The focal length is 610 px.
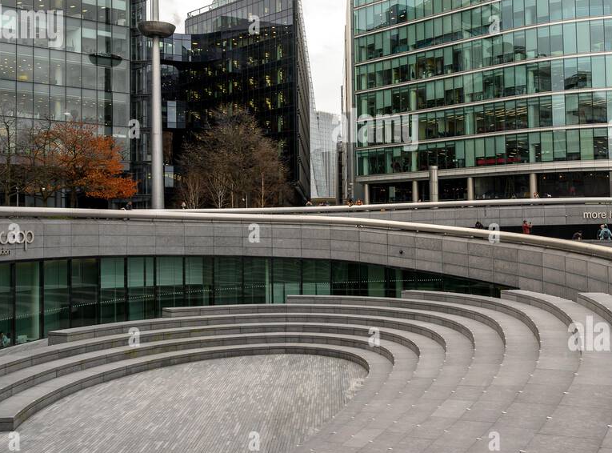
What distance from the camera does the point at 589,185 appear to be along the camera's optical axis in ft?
185

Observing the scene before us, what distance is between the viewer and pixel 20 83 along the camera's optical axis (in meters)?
58.0

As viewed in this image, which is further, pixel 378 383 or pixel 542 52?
pixel 542 52

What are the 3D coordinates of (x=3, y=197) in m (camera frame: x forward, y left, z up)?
(56.69, 26.13, 2.75)

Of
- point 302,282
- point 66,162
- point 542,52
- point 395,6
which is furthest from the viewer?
point 395,6

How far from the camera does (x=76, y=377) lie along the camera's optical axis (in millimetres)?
19566

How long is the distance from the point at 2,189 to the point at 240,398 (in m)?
38.3

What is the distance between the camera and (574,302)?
54.7 feet

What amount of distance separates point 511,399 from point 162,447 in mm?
7724

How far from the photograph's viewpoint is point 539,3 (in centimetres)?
5687

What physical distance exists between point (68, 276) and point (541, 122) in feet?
153

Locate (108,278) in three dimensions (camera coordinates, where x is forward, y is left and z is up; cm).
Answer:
(2714, 820, -208)

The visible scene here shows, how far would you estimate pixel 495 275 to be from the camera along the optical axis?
21669 mm

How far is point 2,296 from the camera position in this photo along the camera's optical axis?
964 inches

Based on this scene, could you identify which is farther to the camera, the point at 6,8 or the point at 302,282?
the point at 6,8

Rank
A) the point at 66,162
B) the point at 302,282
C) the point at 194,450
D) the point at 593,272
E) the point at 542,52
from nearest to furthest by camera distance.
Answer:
the point at 194,450 < the point at 593,272 < the point at 302,282 < the point at 66,162 < the point at 542,52

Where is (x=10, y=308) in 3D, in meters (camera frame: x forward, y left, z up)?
(24.72, 10.96, -2.97)

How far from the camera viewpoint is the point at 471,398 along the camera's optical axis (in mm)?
11216

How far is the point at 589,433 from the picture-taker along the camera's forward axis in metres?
7.57

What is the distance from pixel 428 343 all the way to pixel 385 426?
7.73 metres

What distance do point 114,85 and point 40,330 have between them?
141ft

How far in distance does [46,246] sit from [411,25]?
52773mm
